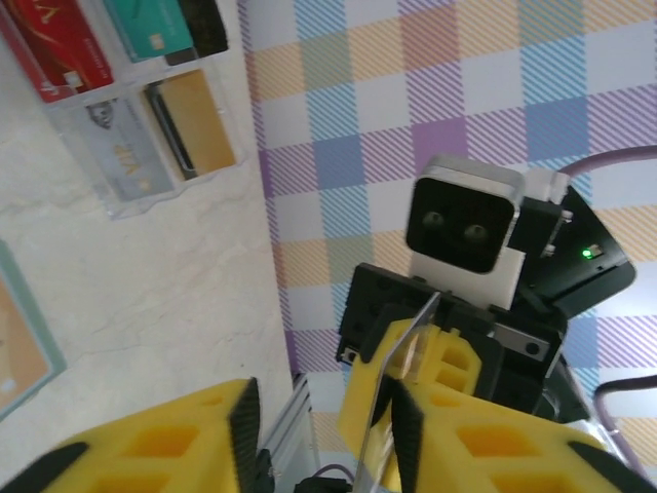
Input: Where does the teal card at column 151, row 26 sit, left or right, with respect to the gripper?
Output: left
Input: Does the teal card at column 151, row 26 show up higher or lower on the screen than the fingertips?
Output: higher
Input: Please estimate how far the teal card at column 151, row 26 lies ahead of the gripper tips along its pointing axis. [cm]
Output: roughly 29.8 centimetres
